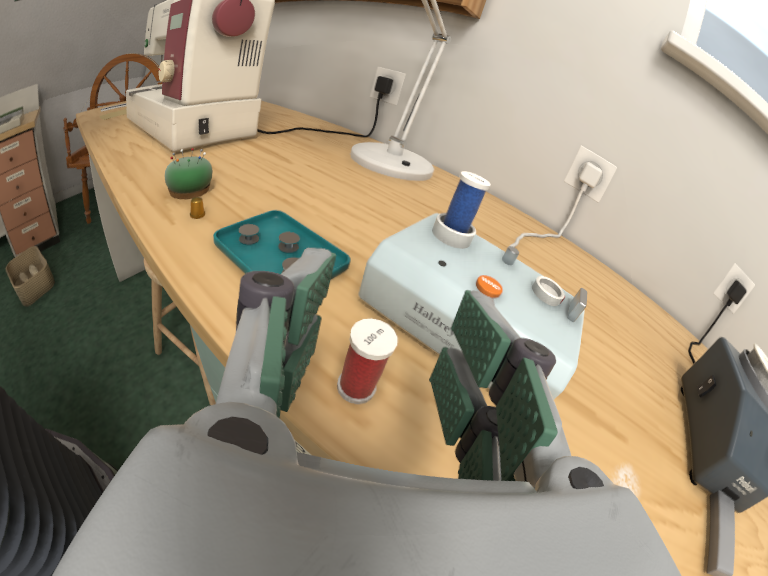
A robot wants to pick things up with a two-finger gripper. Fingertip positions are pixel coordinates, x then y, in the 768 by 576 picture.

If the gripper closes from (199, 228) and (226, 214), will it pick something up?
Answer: No

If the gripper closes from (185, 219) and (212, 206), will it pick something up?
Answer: Yes

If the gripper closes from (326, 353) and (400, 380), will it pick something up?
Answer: Yes

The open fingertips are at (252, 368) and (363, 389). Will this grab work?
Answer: No

